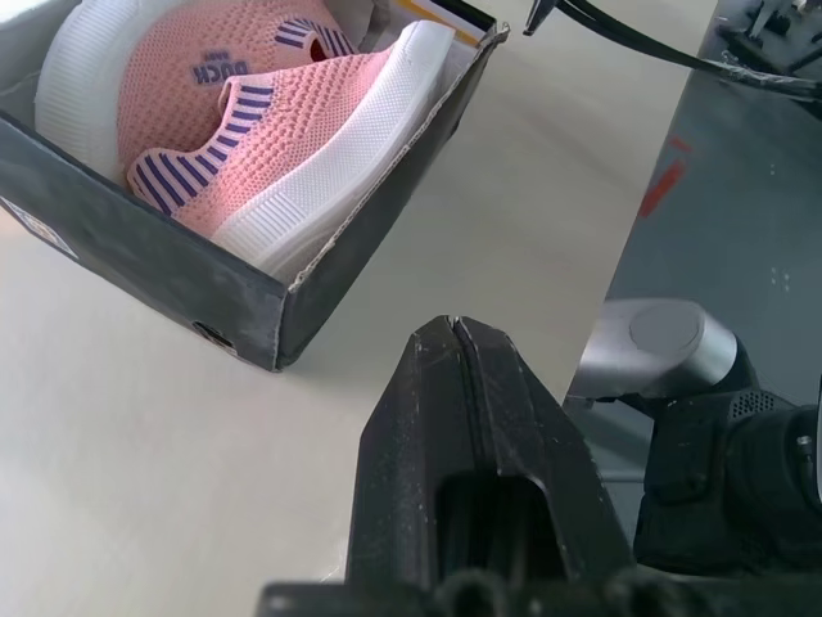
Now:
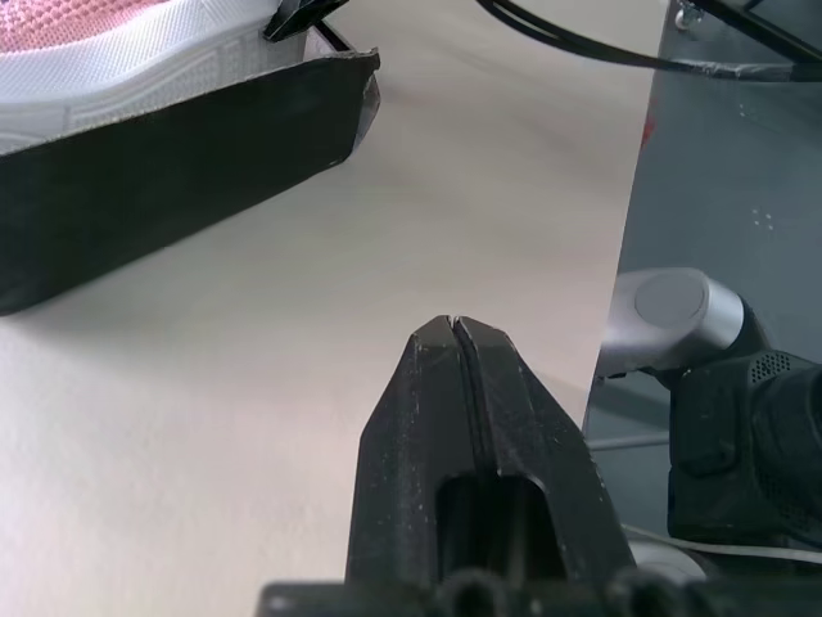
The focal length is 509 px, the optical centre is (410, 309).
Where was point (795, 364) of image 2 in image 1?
[778, 405]
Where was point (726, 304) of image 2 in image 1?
[720, 340]
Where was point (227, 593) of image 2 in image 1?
[184, 522]
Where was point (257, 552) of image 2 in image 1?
[218, 489]
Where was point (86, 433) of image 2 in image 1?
[76, 355]
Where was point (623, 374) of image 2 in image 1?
[611, 399]
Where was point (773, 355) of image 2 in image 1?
[758, 394]
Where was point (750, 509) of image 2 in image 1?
[713, 541]
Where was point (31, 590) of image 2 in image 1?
[2, 489]
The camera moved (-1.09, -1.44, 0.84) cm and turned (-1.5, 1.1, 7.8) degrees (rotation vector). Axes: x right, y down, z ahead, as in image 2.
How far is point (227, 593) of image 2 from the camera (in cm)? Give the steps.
Same point in image 1: (184, 522)
Lens distortion: small
With the camera's turn undone = (184, 522) rotated by (1.5, -1.1, -7.8) degrees = (205, 537)
Parallax in y = 537 - 593 = -56 px
Pixels from centre = 537 - 309 = 228 px
Depth = (focal length · move down - pixels from centre · move ahead) / parallax = (509 · (-1.44) - 228 · 0.84) / (-56) = (-732.96 - 191.52) / (-56) = -924.48 / (-56) = 16.5 cm
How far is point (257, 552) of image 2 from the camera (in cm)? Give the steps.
Same point in image 1: (218, 489)
Lens distortion: small
With the camera's turn undone = (218, 489) rotated by (1.5, -1.1, -7.8) degrees = (234, 500)
Parallax in y = 500 - 552 = -52 px
Pixels from centre = 500 - 309 = 191 px
Depth = (focal length · move down - pixels from centre · move ahead) / parallax = (509 · (-1.44) - 191 · 0.84) / (-52) = (-732.96 - 160.44) / (-52) = -893.4 / (-52) = 17.2 cm
